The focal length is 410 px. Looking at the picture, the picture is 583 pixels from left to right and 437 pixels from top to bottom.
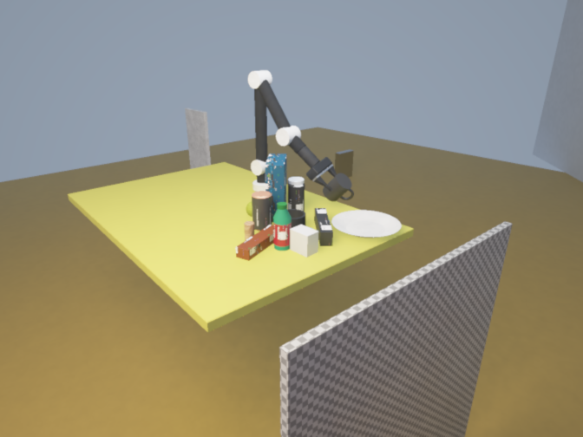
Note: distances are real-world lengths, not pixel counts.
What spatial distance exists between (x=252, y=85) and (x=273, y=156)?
32.7cm

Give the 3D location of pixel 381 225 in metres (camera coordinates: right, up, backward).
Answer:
(0.300, -0.024, -1.405)

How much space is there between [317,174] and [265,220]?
26.8cm

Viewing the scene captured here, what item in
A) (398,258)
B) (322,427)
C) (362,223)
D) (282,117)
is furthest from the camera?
(398,258)

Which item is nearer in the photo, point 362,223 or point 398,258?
point 362,223

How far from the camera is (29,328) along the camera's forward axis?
7.029ft

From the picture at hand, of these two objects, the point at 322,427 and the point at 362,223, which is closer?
the point at 322,427

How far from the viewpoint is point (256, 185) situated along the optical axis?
5.678 ft

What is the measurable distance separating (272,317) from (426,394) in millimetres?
1226

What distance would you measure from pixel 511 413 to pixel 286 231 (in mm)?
1246

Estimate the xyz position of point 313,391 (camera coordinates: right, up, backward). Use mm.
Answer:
(40, -313, -752)

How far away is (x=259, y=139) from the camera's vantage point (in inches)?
65.56

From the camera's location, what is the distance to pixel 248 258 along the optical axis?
3.861 ft

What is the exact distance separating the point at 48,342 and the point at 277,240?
154.4 cm

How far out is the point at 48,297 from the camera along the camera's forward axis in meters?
2.41

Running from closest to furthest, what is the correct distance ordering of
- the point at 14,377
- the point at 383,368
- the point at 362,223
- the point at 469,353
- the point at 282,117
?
the point at 383,368 → the point at 469,353 → the point at 362,223 → the point at 282,117 → the point at 14,377

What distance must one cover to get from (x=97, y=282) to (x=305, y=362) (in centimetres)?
225.4

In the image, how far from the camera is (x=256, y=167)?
5.605ft

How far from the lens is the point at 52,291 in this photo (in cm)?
246.9

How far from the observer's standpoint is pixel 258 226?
1.36 meters

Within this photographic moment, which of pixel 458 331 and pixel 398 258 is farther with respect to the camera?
pixel 398 258

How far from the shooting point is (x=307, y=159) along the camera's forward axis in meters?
1.51

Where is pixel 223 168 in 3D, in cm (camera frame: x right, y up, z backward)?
(-34.5, 25.3, -208.1)
